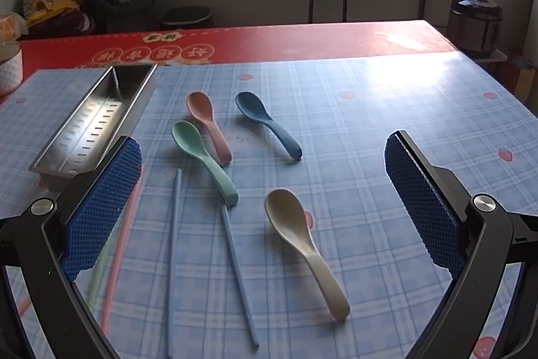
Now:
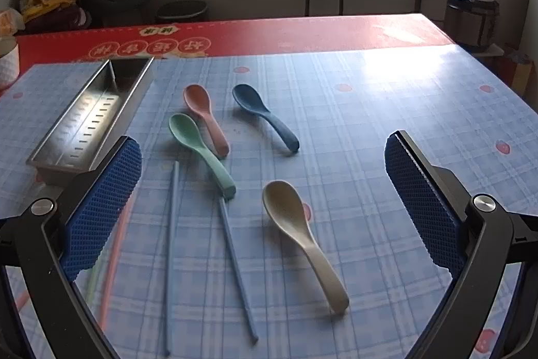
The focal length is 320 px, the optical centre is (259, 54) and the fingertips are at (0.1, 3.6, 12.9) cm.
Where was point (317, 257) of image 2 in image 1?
[319, 264]
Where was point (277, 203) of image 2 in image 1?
[279, 211]
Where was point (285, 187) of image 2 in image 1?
[287, 195]
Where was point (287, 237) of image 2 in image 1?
[289, 244]
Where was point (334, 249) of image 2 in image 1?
[336, 257]
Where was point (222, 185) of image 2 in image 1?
[224, 192]
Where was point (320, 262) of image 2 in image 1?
[321, 270]
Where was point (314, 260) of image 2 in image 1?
[315, 267]
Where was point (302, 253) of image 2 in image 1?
[304, 260]
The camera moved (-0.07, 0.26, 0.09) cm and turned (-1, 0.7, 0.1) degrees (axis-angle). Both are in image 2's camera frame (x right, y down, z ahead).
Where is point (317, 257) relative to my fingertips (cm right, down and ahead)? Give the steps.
Same point in image 1: (319, 264)
Lens distortion: too large to triangulate
Depth by eye ~ 22.3 cm
Right of the camera ~ 4.8 cm
Down from the camera ~ 16.8 cm
Offset = (right, down, depth) - fingertips = (4.8, 16.8, 22.3) - (0.1, 3.6, 12.9) = (4.7, 13.2, 9.4) cm
If I closed now, would that point be between the fingertips? no
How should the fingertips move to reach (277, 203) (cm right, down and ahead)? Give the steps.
Same point in image 1: (279, 211)
Lens distortion: too large to triangulate
Depth by eye ~ 28.6 cm
Right of the camera ~ 1.8 cm
Down from the camera ~ 14.4 cm
Offset = (right, down, depth) - fingertips = (1.8, 14.4, 28.6) - (0.1, 3.6, 12.9) = (1.7, 10.8, 15.7) cm
If I closed now, would that point be between the fingertips? no
